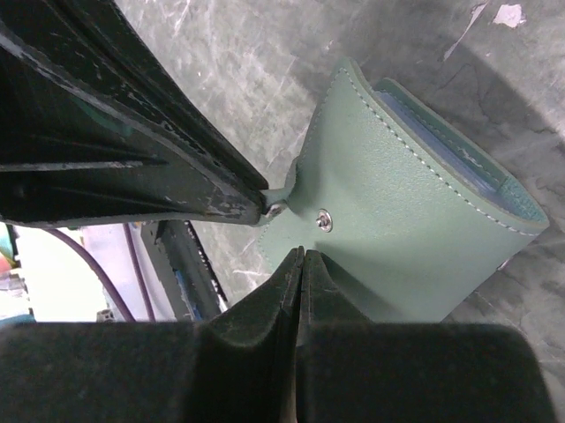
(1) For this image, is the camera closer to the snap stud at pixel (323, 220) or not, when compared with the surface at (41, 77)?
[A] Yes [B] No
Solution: B
